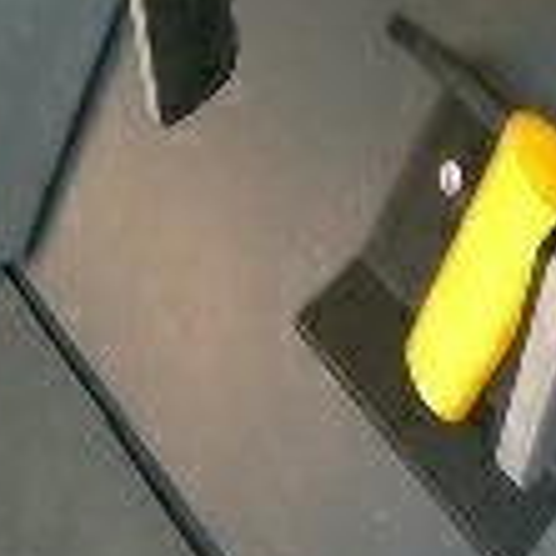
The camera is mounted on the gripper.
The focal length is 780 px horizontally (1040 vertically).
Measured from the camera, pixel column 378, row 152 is 35.4 cm away.
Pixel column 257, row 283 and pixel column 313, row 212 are 4.0 cm apart.
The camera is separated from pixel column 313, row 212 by 37.2 cm.
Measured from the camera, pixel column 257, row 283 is 38.9 cm away.
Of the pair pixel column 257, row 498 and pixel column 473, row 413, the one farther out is pixel column 257, row 498.
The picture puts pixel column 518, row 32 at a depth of 32.2 cm.
